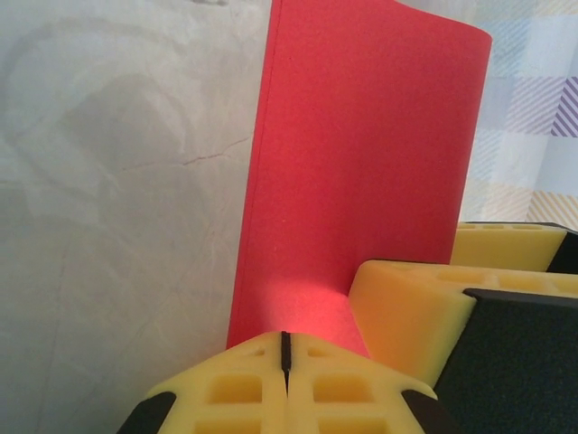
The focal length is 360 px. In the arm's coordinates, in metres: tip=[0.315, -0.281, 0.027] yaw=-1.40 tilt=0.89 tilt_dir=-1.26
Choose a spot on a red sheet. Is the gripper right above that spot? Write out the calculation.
Red sheet: pixel (372, 85)
Spot straight below the gripper: (261, 338)
Error right in the image ≈ 0.035 m
Error up in the image ≈ 0.065 m
Image right, in the arm's axes = (cos(yaw), sin(yaw)) = (cos(-1.40), sin(-1.40)) = (0.170, -0.985)
Image up, in the arm's axes = (-sin(yaw), cos(yaw)) = (0.985, 0.170)
Move = error right · image right + error up · image up = 0.035 · (0.170, -0.985) + 0.065 · (0.985, 0.170) = (0.070, -0.023) m
New position = tip + move = (0.315, -0.281) + (0.070, -0.023) = (0.385, -0.304) m
Distance to move = √(0.070² + (-0.023)²) = 0.074 m
Lined up (within 0.02 m)? 0.074 ≥ 0.02, so no
